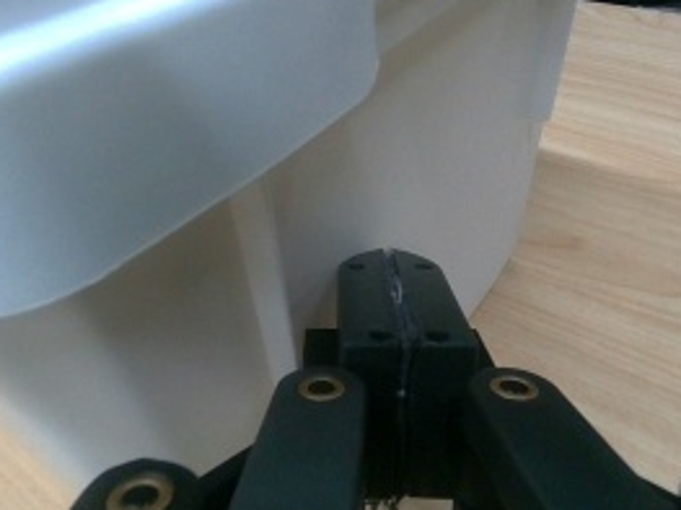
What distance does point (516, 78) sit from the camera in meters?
0.160

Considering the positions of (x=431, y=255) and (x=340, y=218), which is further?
(x=431, y=255)

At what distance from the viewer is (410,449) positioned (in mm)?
81

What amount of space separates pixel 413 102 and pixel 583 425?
60 millimetres

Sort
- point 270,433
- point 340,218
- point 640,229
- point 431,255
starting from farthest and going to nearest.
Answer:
point 640,229 → point 431,255 → point 340,218 → point 270,433

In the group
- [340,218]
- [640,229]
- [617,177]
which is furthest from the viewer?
[617,177]

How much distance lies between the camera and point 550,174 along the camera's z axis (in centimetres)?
24.9

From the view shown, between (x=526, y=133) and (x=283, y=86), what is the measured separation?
136 mm

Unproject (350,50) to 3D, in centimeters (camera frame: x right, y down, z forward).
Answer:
(0.1, -2.6, 7.3)

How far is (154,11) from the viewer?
52 mm

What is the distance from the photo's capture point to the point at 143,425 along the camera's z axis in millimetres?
83

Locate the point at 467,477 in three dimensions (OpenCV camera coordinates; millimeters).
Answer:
(18, 31, 78)

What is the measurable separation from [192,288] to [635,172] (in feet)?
0.748

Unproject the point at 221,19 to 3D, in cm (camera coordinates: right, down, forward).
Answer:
(-1.2, -2.4, 5.7)

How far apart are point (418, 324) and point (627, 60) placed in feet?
1.018

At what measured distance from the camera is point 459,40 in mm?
110

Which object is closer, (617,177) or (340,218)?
(340,218)

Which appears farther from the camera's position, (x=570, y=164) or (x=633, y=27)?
(x=633, y=27)

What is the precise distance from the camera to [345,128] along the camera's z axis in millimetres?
89

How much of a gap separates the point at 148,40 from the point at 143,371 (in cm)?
4.5

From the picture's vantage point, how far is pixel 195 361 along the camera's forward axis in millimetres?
83

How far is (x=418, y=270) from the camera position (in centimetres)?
10.0

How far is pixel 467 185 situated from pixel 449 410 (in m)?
0.086
